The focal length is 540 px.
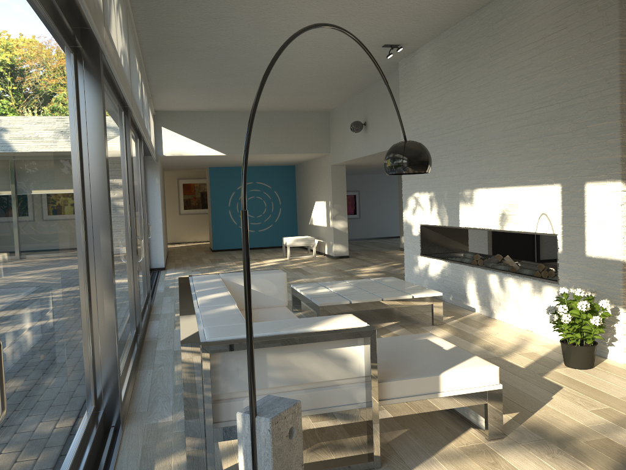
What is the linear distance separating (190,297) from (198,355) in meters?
1.17

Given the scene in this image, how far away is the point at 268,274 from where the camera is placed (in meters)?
4.42

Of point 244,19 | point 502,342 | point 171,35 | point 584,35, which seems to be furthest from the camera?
point 171,35

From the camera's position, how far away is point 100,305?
3.00 m

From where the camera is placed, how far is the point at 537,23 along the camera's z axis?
14.8 feet

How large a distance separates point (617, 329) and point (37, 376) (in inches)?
145

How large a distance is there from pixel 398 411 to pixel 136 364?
243cm

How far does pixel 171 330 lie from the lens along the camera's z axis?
5.40m

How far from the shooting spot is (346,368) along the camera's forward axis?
8.21 feet

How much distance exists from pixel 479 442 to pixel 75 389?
196cm

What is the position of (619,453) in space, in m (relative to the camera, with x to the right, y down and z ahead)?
(1.43, 1.05, 2.53)

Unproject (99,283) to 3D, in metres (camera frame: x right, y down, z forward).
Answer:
(-1.18, 0.31, 2.99)

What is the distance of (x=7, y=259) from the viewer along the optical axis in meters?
1.61

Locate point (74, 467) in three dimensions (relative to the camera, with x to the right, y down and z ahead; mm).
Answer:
(-1035, 1039, 2350)

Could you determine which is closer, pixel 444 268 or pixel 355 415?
pixel 355 415

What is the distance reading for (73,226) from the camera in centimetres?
264

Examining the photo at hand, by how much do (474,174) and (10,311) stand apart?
15.7 ft

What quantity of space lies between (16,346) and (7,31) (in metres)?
0.99

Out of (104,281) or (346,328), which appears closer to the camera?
(346,328)

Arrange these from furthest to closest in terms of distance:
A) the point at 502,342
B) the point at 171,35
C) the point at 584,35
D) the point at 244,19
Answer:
1. the point at 171,35
2. the point at 244,19
3. the point at 502,342
4. the point at 584,35

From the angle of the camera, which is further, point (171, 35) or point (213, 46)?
point (213, 46)

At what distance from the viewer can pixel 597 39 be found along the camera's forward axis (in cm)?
389

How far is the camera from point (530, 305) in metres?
4.79
